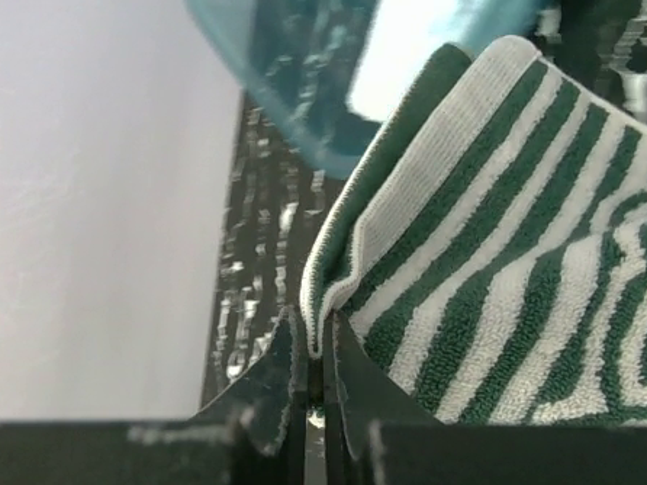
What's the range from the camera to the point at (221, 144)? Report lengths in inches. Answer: Close to 24.6 in.
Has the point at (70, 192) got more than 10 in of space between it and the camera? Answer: yep
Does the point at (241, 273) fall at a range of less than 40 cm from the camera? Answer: nope
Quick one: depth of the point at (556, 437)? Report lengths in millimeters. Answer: I'd estimate 33 mm.
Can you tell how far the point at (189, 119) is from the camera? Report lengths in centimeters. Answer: Maybe 61.2 cm.
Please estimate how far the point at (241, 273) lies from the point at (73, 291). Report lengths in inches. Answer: That's roughly 6.9 in.
